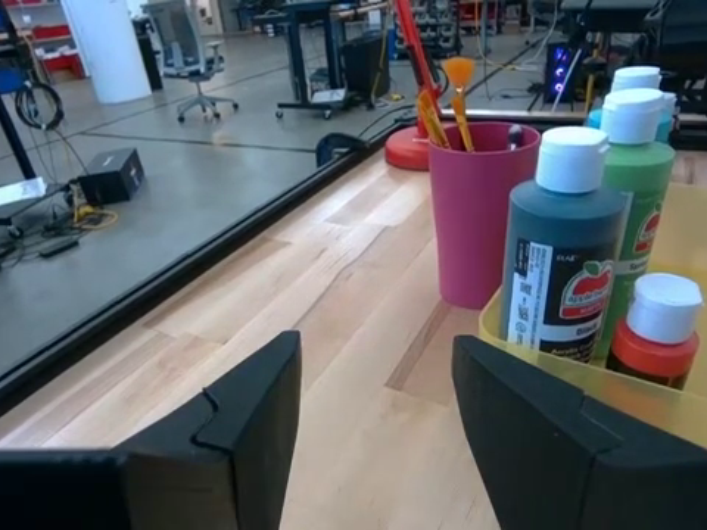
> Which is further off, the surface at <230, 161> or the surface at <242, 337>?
surface at <230, 161>
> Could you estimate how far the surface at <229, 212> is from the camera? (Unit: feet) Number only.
7.6
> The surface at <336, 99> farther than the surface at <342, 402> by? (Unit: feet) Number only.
10.4
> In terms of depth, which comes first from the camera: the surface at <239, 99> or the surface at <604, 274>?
surface at <604, 274>
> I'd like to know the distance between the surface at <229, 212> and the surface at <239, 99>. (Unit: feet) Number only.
7.3
